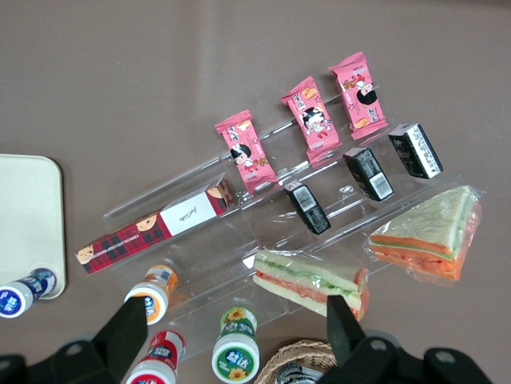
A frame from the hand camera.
* **the long flat sandwich at <311, 279> horizontal side vs hand:** Right.
* **the long flat sandwich at <311, 279> forward offset from the gripper tips along the tool axis:** 187 millimeters.
